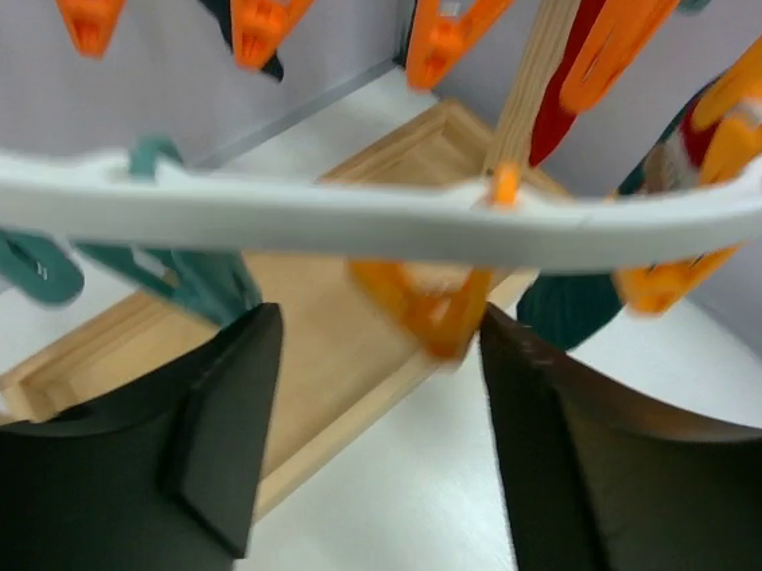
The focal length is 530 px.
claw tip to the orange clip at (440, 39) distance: 4.0 inches
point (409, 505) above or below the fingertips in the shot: below
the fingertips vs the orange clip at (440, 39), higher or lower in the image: lower
